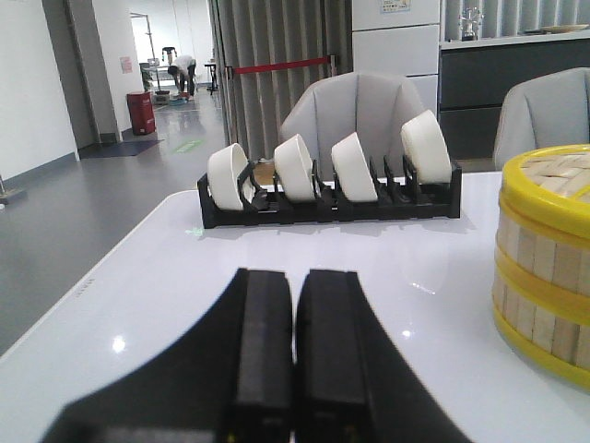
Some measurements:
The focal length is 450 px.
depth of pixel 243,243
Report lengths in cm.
66
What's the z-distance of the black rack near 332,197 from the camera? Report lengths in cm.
74
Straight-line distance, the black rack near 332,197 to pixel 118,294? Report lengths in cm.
36
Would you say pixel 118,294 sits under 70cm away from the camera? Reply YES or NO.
YES
